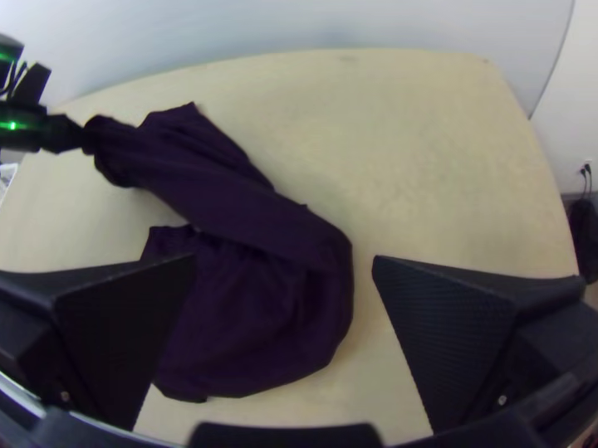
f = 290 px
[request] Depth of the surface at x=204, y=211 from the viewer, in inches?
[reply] 11.5 in
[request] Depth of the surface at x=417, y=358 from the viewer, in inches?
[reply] 3.1 in
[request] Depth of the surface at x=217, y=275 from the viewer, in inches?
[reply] 11.0 in
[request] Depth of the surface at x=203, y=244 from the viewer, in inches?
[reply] 12.2 in
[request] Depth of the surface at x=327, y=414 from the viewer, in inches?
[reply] 9.1 in
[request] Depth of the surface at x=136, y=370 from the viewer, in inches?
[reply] 2.6 in
